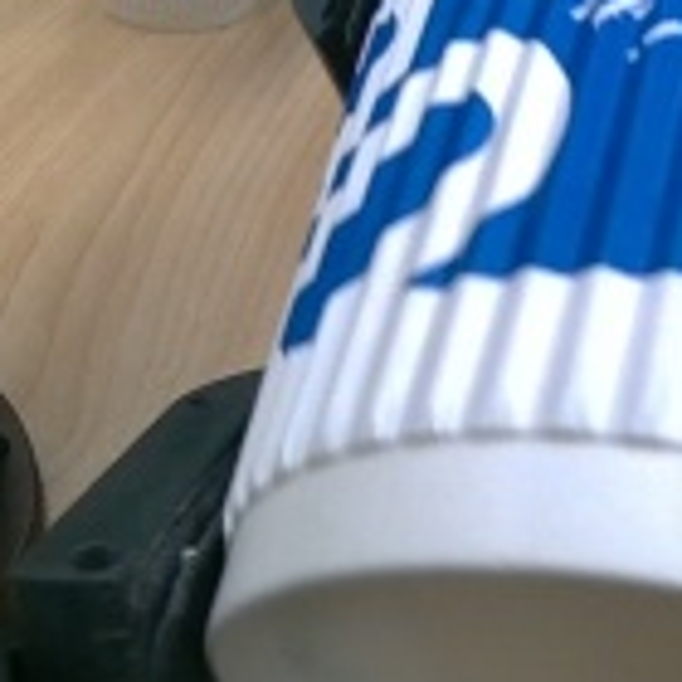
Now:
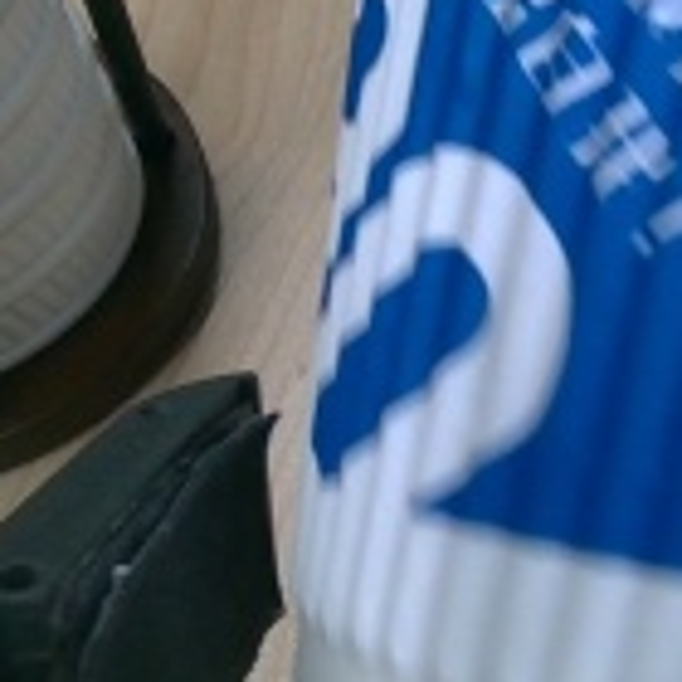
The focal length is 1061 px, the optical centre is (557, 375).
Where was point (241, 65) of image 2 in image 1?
[81, 372]
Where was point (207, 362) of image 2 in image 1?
hidden
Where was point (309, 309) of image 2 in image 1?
hidden
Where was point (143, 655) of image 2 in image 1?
on the gripper
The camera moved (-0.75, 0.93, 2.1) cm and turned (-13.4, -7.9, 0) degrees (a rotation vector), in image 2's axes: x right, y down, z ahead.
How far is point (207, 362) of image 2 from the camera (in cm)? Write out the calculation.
Same point in image 1: hidden, so can't triangulate
Estimated depth ~ 20.3 cm
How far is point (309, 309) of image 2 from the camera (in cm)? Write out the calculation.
Same point in image 1: hidden, so can't triangulate
Estimated depth ~ 21.0 cm
